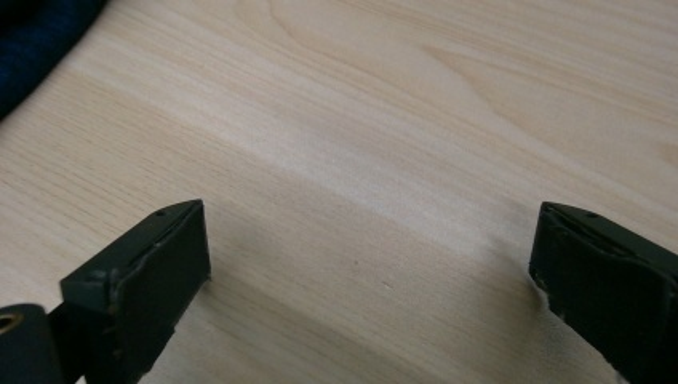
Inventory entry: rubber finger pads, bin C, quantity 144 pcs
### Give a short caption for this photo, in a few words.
Black gripper jaws over a pale surface

### I'd like the distance from the camera to the spot at pixel <579, 359>.
93 mm

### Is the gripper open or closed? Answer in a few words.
It is open.

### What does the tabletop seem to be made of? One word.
Wood

### The spot near <31, 40>: less than 190 mm from camera?
yes

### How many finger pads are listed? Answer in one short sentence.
The entry lists 144 pcs of rubber finger pads.

